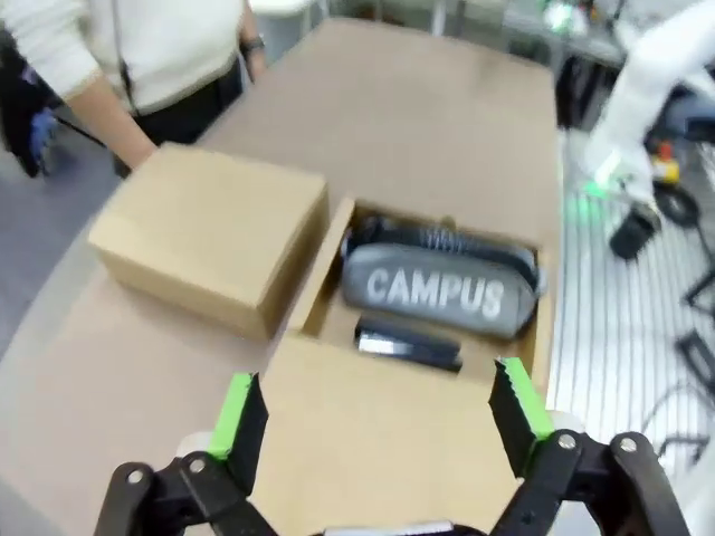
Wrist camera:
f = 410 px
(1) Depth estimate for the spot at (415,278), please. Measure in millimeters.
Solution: 428 mm
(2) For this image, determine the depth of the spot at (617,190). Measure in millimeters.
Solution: 786 mm
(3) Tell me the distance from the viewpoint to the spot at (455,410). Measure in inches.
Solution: 12.6 in
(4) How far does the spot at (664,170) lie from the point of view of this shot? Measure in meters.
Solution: 0.779 m
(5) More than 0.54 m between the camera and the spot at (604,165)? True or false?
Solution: true
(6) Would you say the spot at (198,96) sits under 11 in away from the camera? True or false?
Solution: false
